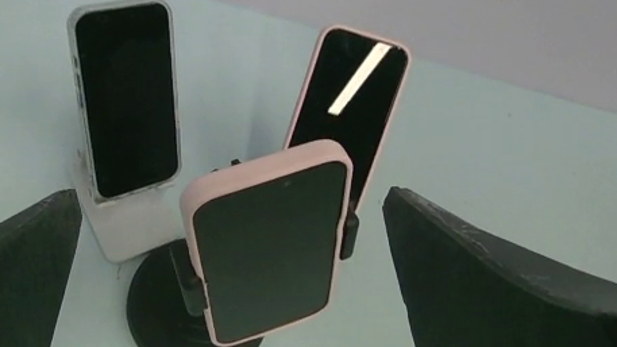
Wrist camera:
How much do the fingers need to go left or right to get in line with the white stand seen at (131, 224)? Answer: 8.7 centimeters left
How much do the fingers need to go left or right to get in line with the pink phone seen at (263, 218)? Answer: 1.4 centimeters right
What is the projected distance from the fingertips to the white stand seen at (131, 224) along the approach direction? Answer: 14.1 centimeters
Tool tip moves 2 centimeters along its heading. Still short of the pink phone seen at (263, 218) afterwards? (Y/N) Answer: Y
